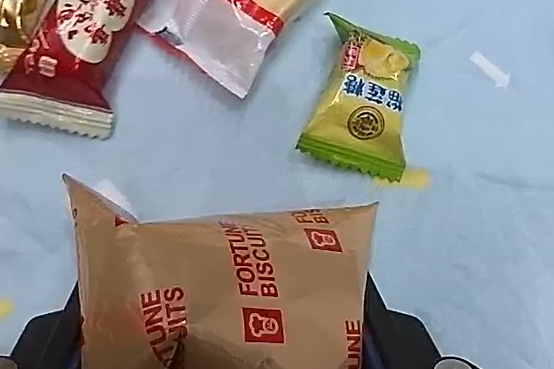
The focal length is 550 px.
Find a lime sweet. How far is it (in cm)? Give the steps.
Position in the image: (359, 96)
Edge pixels: (347, 170), (382, 35)
Size in pixels = √((382 − 347)² + (170 − 35)²) = 139 px
Physical size ≈ 3.8 cm
Distance from the camera = focal length × physical size / size in pixels = 550 × 3.8 / 139 = 15.0 cm
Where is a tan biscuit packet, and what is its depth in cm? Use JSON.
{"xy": [223, 340], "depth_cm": 8.1}
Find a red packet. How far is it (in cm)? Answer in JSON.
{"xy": [83, 34], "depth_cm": 14.2}
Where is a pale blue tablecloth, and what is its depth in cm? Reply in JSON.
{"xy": [527, 78], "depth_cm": 15.4}
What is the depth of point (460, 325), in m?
0.130
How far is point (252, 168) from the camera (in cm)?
14.7
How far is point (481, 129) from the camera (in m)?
0.149
